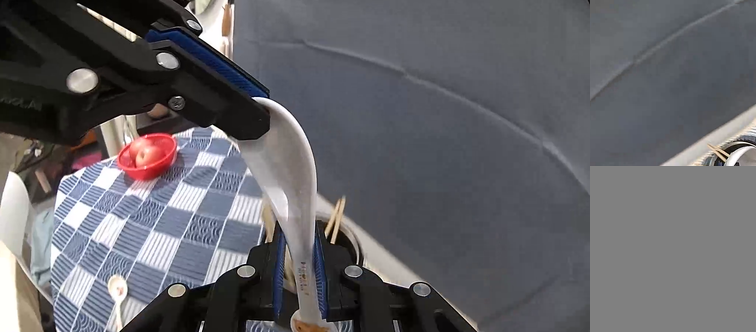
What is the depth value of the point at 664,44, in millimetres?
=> About 320 mm
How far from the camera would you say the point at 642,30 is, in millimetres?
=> About 298 mm
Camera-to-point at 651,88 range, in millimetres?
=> About 361 mm
